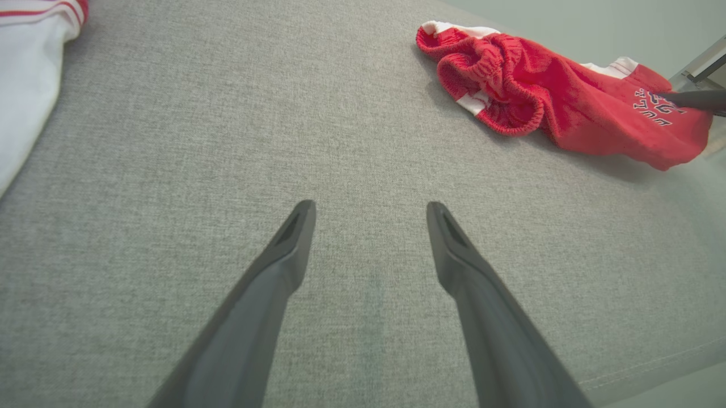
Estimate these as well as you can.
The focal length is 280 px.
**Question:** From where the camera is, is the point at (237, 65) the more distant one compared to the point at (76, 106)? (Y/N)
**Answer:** Y

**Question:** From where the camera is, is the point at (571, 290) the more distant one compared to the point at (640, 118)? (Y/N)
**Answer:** N

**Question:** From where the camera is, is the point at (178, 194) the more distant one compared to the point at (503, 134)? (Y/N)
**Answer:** N

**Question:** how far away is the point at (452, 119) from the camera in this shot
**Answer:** 0.214 metres.

